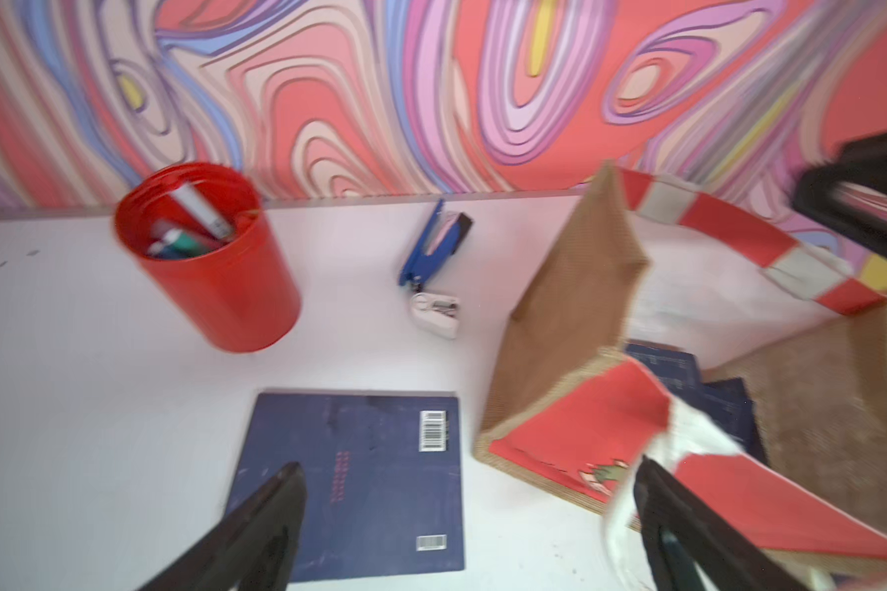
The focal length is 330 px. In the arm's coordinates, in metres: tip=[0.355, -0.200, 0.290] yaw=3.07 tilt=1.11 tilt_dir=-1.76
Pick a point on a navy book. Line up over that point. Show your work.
Navy book: at (376, 447)
Spot straight below the gripper: (398, 530)
Error right in the picture ≈ -0.030 m
Error up in the picture ≈ 0.065 m
Picture right, in the arm's axes = (cos(yaw), sin(yaw)) = (cos(3.07), sin(3.07)) = (-0.997, 0.072)
Picture up, in the arm's axes = (-sin(yaw), cos(yaw)) = (-0.072, -0.997)
Move = error right × picture right + error up × picture up = -0.030 × (-0.997, 0.072) + 0.065 × (-0.072, -0.997) = (0.025, -0.067) m
Target = tip + move = (0.355, -0.200) + (0.025, -0.067) = (0.380, -0.267) m
Length of the move = √(0.025² + (-0.067)²) = 0.072 m
Lined up to begin with (within 0.02 m)? 0.072 ≥ 0.02, so no
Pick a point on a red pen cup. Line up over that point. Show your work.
Red pen cup: at (231, 288)
Spot straight below the gripper: (398, 530)
Error right in the picture ≈ -0.169 m
Error up in the picture ≈ 0.156 m
Picture right, in the arm's axes = (cos(yaw), sin(yaw)) = (cos(3.07), sin(3.07)) = (-0.997, 0.072)
Picture up, in the arm's axes = (-sin(yaw), cos(yaw)) = (-0.072, -0.997)
Move = error right × picture right + error up × picture up = -0.169 × (-0.997, 0.072) + 0.156 × (-0.072, -0.997) = (0.157, -0.168) m
Target = tip + move = (0.355, -0.200) + (0.157, -0.168) = (0.512, -0.368) m
Length of the move = √(0.157² + (-0.168)²) = 0.230 m
Lined up to begin with (within 0.02 m)? 0.230 ≥ 0.02, so no
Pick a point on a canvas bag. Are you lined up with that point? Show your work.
Canvas bag: at (850, 441)
Spot straight below the gripper: (398, 530)
Error right in the picture ≈ 0.316 m
Error up in the picture ≈ 0.048 m
Picture right, in the arm's axes = (cos(yaw), sin(yaw)) = (cos(3.07), sin(3.07)) = (-0.997, 0.072)
Picture up, in the arm's axes = (-sin(yaw), cos(yaw)) = (-0.072, -0.997)
Move = error right × picture right + error up × picture up = 0.316 × (-0.997, 0.072) + 0.048 × (-0.072, -0.997) = (-0.319, -0.025) m
Target = tip + move = (0.355, -0.200) + (-0.319, -0.025) = (0.036, -0.225) m
Length of the move = √((-0.319)² + (-0.025)²) = 0.320 m
Lined up (within 0.02 m)? 0.320 ≥ 0.02, so no
